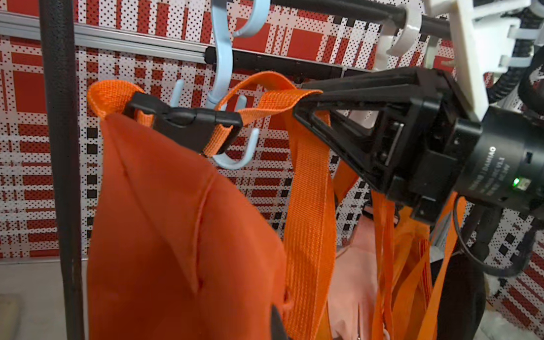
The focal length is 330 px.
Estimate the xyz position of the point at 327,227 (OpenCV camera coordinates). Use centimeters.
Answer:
(4.3, 4.1, 27.1)

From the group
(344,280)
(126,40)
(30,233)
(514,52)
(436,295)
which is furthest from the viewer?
(30,233)

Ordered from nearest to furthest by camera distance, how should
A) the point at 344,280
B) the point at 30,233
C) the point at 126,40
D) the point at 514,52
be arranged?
the point at 514,52 < the point at 344,280 < the point at 126,40 < the point at 30,233

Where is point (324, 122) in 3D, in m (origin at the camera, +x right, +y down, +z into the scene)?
(0.037, -0.033, 0.238)

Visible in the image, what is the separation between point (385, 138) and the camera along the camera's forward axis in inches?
8.59

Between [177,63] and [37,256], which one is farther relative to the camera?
[37,256]

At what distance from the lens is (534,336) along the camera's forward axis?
732 millimetres

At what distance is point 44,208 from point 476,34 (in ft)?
2.480

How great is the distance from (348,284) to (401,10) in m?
0.297

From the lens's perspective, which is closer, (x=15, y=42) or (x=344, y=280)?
(x=344, y=280)

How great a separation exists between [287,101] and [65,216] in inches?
6.60

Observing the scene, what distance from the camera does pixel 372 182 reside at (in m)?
0.228

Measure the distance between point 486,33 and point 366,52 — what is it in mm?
557

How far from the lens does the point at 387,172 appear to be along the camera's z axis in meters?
0.215

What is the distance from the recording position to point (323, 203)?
0.883ft

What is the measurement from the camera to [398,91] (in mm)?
203

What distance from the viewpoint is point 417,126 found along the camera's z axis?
7.71 inches

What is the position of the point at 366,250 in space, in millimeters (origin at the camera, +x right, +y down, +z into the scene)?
(116, 91, 433)

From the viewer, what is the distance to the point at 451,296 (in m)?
0.561

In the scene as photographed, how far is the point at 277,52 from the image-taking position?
0.645 meters

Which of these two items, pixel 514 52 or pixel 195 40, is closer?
pixel 514 52

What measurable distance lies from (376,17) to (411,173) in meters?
0.132

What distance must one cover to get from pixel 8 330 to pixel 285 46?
65.3cm
